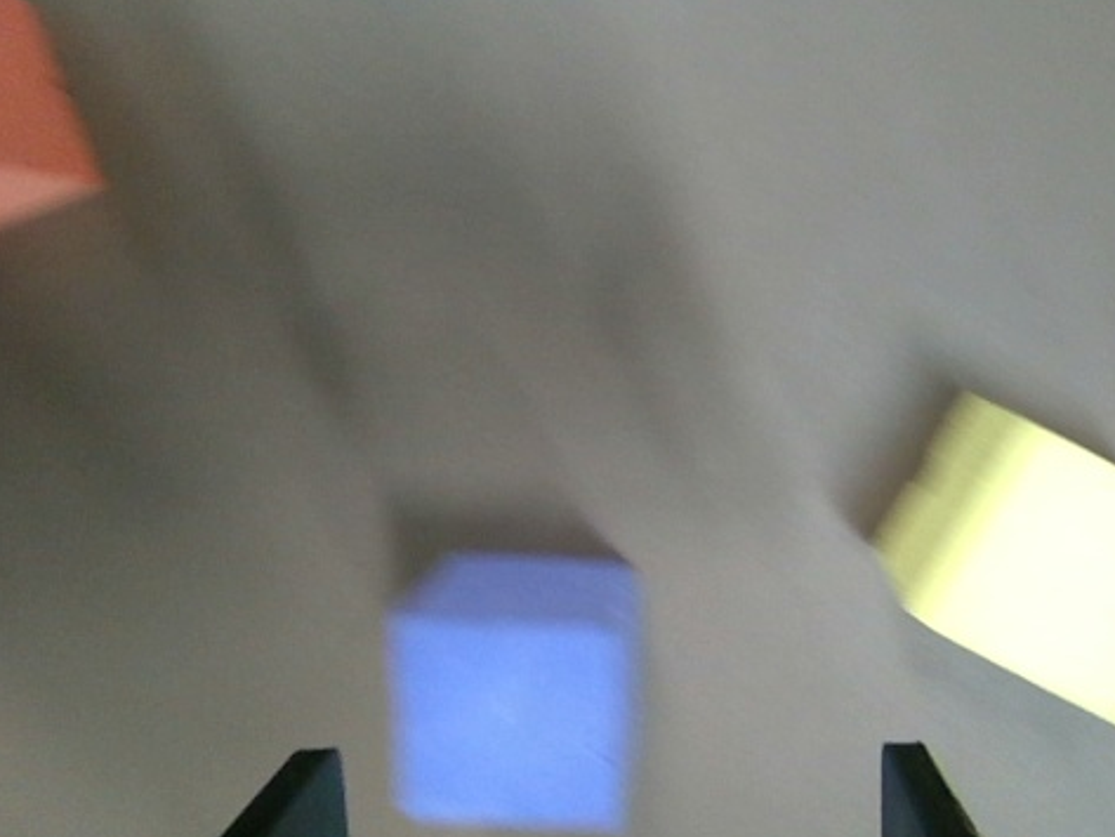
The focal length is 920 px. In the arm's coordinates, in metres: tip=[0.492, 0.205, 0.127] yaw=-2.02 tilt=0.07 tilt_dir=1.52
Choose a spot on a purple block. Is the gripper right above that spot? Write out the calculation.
Purple block: at (512, 684)
Going straight down, the gripper lands at: (664, 550)
Error right in the image ~ -0.036 m
Error up in the image ~ -0.019 m
Image right, in the arm's axes = (cos(yaw), sin(yaw)) = (cos(-2.02), sin(-2.02)) = (-0.434, -0.901)
Image up, in the arm's axes = (-sin(yaw), cos(yaw)) = (0.901, -0.434)
Move = error right * image right + error up * image up = -0.036 * (-0.434, -0.901) + (-0.019) * (0.901, -0.434) = (-0.001, 0.041) m
New position = tip + move = (0.492, 0.205) + (-0.001, 0.041) = (0.491, 0.246) m
Length of the move = sqrt((-0.001)**2 + 0.041**2) = 0.041 m
Lined up (within 0.02 m)? 0.041 >= 0.02, so no
